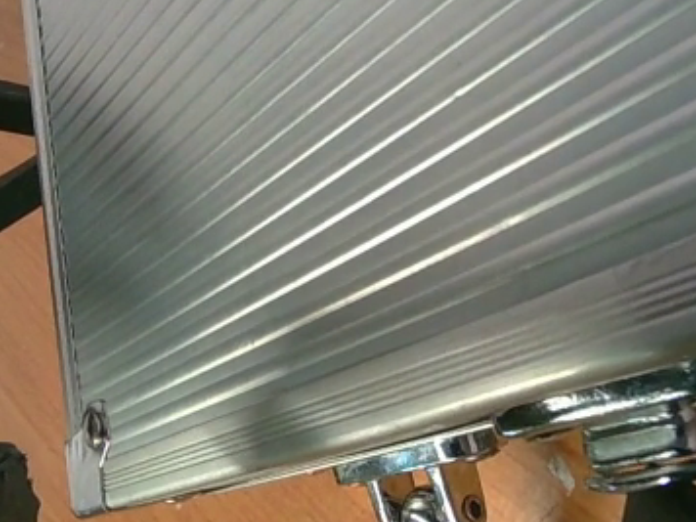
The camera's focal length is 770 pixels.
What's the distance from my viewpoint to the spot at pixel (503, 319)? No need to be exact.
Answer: The spot at pixel (503, 319) sits about 0.07 meters away.
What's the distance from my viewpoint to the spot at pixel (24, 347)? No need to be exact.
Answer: The spot at pixel (24, 347) sits about 0.34 meters away.
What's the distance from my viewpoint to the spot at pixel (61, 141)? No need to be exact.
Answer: The spot at pixel (61, 141) sits about 0.15 meters away.
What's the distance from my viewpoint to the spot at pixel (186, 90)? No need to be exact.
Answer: The spot at pixel (186, 90) sits about 0.12 meters away.
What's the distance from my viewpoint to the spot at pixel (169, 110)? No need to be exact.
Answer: The spot at pixel (169, 110) sits about 0.12 meters away.
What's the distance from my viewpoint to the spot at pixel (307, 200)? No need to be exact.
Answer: The spot at pixel (307, 200) sits about 0.09 meters away.
